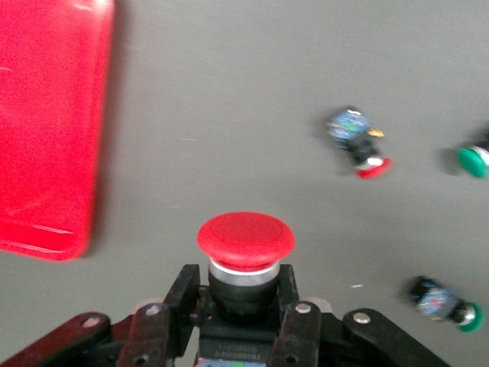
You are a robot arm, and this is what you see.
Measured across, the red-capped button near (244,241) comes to 39mm.
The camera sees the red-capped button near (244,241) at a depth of 131mm.
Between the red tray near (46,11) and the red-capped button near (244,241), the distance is 364mm.
